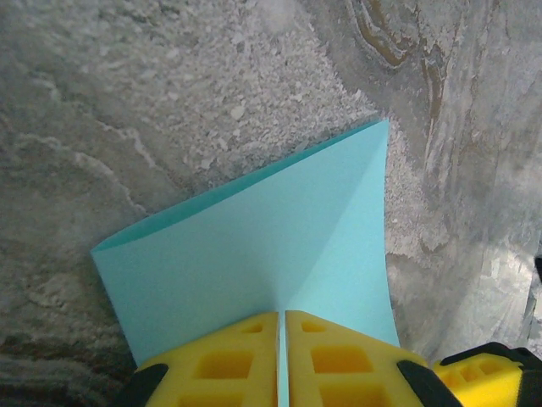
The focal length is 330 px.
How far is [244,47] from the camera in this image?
72 millimetres

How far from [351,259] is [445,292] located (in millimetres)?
120

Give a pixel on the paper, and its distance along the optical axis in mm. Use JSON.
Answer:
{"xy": [255, 246], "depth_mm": 85}

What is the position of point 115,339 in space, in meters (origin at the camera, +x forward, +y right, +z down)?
(0.064, -0.031, 0.026)

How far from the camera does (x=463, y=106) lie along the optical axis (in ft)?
0.55

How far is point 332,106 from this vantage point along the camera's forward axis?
0.315 ft

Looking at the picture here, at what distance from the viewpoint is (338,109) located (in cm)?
9.8

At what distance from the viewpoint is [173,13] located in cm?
6.0

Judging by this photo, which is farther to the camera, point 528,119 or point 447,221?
point 528,119

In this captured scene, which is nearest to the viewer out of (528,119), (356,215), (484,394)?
(356,215)

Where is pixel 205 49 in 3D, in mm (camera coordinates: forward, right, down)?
(66, -14, -31)

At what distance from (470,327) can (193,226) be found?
280 millimetres

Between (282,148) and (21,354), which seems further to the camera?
(282,148)

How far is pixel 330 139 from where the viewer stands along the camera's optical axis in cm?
9.8

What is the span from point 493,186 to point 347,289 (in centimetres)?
17.7

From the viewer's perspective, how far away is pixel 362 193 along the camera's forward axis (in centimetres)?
11.5

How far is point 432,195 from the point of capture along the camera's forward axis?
0.524ft

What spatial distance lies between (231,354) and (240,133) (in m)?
0.05
